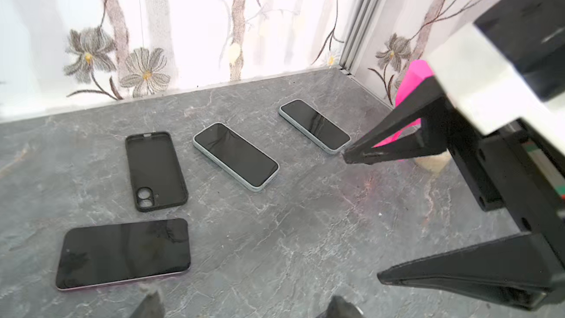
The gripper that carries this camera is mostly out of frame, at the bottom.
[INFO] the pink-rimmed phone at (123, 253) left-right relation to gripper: left
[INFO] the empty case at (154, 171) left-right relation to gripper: left
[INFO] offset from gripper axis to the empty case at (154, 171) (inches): 5 left; 6 down
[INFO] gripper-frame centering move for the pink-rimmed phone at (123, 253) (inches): 6 left; 7 down
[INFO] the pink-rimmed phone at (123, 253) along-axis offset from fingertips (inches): 8
